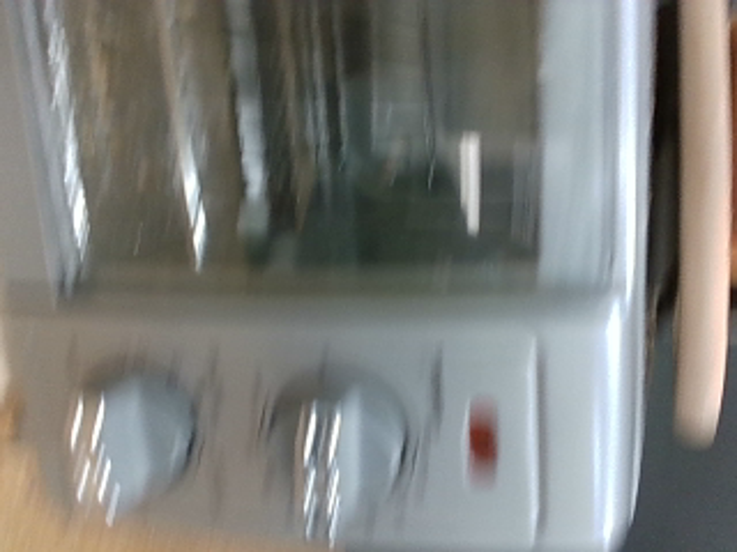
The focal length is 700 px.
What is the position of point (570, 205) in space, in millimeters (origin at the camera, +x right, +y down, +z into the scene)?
(48, -17, 177)

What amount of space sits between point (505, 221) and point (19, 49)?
144mm

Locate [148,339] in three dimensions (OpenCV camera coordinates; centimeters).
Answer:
(-6.5, 1.9, 19.8)

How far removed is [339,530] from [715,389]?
11.4cm

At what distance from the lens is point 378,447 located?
0.596ft

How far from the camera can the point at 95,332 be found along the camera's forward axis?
203mm

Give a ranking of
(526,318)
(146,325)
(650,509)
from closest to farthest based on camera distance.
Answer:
(526,318) < (146,325) < (650,509)

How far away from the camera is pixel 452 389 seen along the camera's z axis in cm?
18.3

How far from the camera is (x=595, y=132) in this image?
171 mm

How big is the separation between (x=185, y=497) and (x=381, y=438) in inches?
2.67

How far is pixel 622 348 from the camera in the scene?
0.583ft

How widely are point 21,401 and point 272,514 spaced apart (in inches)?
3.37

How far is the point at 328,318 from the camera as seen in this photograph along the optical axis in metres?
0.187

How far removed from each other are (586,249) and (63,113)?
155 mm

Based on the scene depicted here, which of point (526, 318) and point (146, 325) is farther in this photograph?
point (146, 325)

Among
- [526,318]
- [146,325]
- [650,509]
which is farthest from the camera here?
[650,509]

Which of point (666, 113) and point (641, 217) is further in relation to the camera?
point (666, 113)

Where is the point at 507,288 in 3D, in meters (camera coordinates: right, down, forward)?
(0.034, 0.004, 0.184)

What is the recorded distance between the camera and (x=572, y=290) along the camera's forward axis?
17.8 cm

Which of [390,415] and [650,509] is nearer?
[390,415]

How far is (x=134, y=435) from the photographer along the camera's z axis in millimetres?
192

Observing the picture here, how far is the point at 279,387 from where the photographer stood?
192 mm

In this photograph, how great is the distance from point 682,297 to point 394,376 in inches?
3.34
